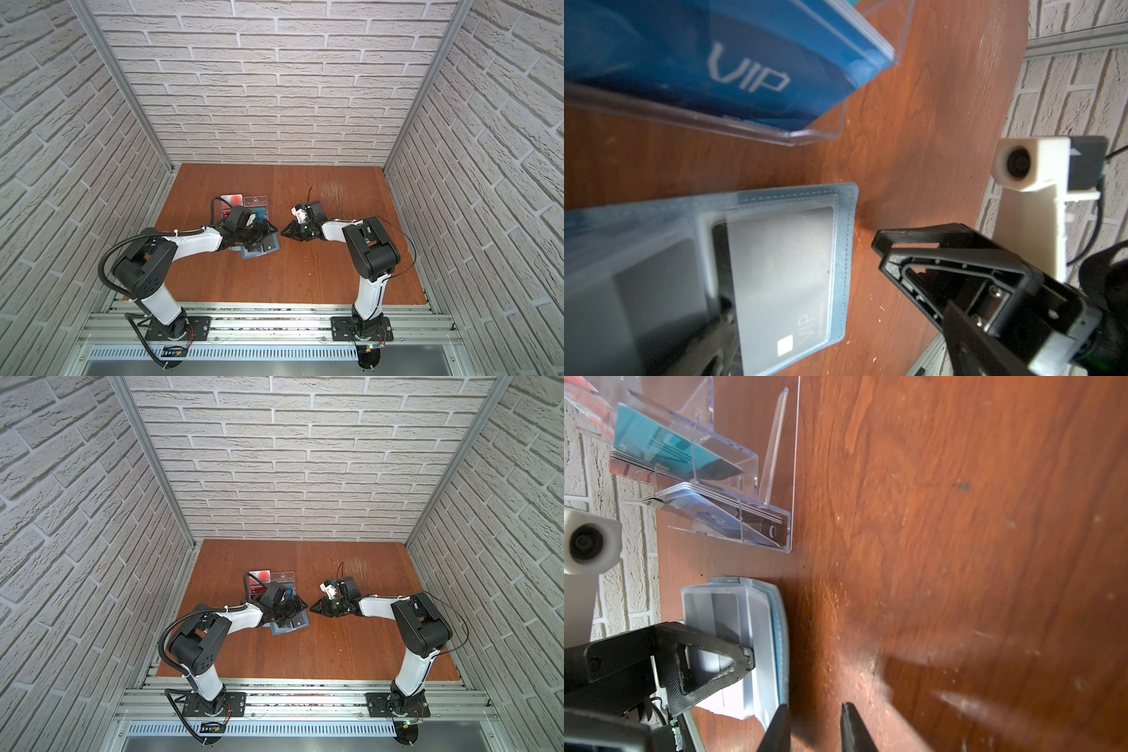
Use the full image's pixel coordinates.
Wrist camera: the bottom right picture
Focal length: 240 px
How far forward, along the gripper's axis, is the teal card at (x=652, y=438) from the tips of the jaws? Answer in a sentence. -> Along the tool axis, the teal card at (x=652, y=438) sits beyond the tool tip by 7.8 centimeters.
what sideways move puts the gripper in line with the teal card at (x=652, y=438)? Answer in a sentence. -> The sideways correction needed to align the end effector with the teal card at (x=652, y=438) is 8.1 centimeters left.
